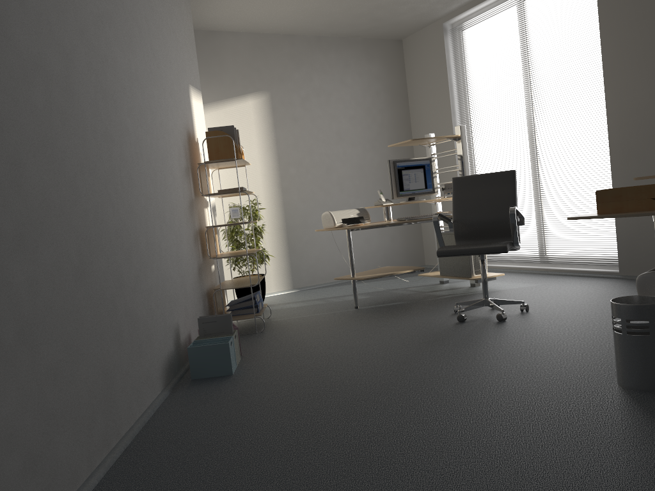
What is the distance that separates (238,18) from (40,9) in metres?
4.07

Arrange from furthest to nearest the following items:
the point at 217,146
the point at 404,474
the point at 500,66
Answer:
the point at 500,66, the point at 217,146, the point at 404,474

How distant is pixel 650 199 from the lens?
2.58 meters

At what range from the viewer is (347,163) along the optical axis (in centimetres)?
699

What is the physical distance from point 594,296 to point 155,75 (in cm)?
360

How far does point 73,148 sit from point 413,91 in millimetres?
5689

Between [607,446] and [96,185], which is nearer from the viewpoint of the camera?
[607,446]

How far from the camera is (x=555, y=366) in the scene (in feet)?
9.26

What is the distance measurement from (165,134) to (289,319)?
1.93m

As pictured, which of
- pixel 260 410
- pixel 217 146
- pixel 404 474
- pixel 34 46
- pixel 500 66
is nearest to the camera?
pixel 404 474

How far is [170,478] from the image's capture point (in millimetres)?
2053

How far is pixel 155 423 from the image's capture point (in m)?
2.65

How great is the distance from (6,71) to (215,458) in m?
1.55

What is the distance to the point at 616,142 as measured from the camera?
4943 mm

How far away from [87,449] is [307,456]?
0.81 meters

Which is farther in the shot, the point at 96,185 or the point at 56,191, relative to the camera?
the point at 96,185

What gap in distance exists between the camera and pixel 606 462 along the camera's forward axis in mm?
1812

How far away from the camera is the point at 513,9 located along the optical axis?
5.81 metres

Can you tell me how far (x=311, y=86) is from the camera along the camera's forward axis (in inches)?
266

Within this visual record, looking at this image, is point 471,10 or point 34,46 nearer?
point 34,46

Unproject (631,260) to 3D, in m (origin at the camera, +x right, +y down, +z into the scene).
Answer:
(2.66, 0.13, 4.97)

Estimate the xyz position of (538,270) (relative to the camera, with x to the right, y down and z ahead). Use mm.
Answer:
(2193, 255, 5884)

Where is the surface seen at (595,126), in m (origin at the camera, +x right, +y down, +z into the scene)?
(2.44, -1.08, 5.17)
